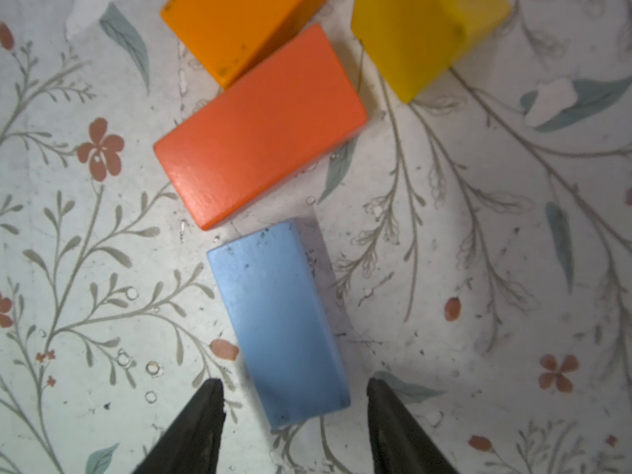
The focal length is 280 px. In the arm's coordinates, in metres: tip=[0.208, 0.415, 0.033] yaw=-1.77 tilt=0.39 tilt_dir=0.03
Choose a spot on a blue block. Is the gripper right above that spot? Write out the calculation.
Blue block: at (260, 266)
Where the gripper would land: (292, 396)
Error right in the picture: about -0.009 m
Error up in the picture: about 0.042 m
Picture right, in the arm's axes = (cos(yaw), sin(yaw)) = (cos(-1.77), sin(-1.77)) = (-0.198, -0.980)
Picture up, in the arm's axes = (-sin(yaw), cos(yaw)) = (0.980, -0.198)
Move = error right * picture right + error up * picture up = -0.009 * (-0.198, -0.980) + 0.042 * (0.980, -0.198) = (0.043, 0.001) m
Target = tip + move = (0.208, 0.415) + (0.043, 0.001) = (0.251, 0.416) m
Length of the move = sqrt(0.043^2 + 0.001^2) = 0.043 m
Lined up (within 0.02 m)? 0.043 >= 0.02, so no
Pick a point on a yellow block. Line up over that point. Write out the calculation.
Yellow block: at (416, 30)
Where the gripper would land: (292, 396)
Error right in the picture: about 0.031 m
Error up in the picture: about 0.096 m
Picture right, in the arm's axes = (cos(yaw), sin(yaw)) = (cos(-1.77), sin(-1.77)) = (-0.198, -0.980)
Picture up, in the arm's axes = (-sin(yaw), cos(yaw)) = (0.980, -0.198)
Move = error right * picture right + error up * picture up = 0.031 * (-0.198, -0.980) + 0.096 * (0.980, -0.198) = (0.088, -0.049) m
Target = tip + move = (0.208, 0.415) + (0.088, -0.049) = (0.296, 0.366) m
Length of the move = sqrt(0.088^2 + (-0.049)^2) = 0.101 m
Lined up before the move (within 0.02 m)? 0.101 >= 0.02, so no
